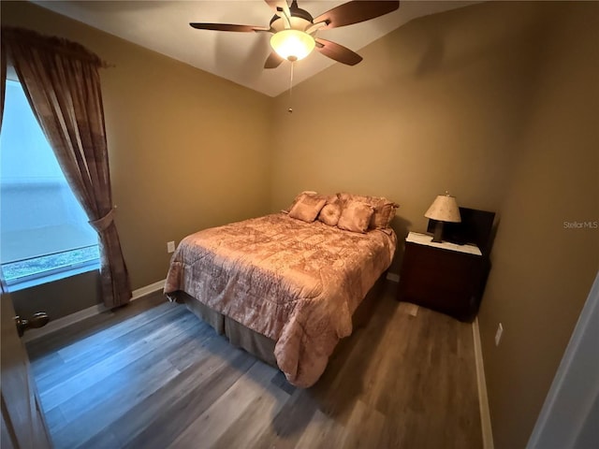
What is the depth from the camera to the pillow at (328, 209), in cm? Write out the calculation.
Edges: (337, 195), (325, 224)
Physical size parallel to the image plane ≈ 35.6 cm
Size in pixels = √((337 − 325)² + (224 − 195)²) = 31 px
Focal length ≈ 240 px
Distance = focal length × physical size ÷ size in pixels = 240 × 35.6 ÷ 31 = 275.6 cm
